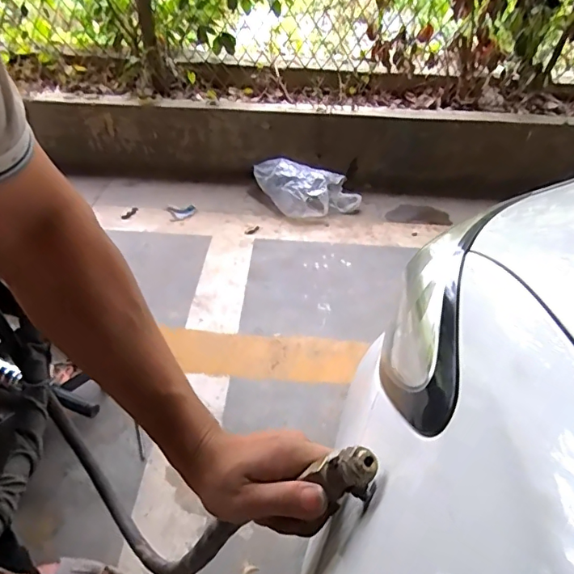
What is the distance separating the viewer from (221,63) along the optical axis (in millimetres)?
1689

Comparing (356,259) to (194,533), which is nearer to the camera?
(194,533)

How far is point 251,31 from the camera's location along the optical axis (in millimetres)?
1637

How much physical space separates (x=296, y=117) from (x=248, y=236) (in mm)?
453

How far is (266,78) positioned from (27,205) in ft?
5.463

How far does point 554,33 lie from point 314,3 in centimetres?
73.4

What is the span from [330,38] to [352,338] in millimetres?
1072

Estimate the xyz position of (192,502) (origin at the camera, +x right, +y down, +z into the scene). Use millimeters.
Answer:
(-195, 443, 1008)

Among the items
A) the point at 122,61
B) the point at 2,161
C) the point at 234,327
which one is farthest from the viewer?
the point at 122,61

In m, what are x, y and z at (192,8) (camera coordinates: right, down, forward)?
(-0.307, -0.909, 1.600)

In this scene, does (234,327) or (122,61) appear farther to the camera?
(122,61)

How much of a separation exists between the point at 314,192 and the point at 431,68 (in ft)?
2.039

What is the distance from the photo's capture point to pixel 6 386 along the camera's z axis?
1.000 meters

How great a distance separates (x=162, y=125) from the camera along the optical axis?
173.1 centimetres

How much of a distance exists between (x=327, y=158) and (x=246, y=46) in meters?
0.463

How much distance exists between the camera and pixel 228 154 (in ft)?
5.787

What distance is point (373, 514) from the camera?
30.7 centimetres

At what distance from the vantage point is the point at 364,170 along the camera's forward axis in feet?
5.825

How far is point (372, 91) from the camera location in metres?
1.790

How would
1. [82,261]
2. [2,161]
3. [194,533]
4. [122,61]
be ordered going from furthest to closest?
[122,61] > [194,533] > [82,261] > [2,161]

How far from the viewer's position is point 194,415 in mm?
375

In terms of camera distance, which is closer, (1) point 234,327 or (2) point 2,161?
(2) point 2,161

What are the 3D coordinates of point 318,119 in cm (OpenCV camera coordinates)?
(11.2, -58.6, 171.3)
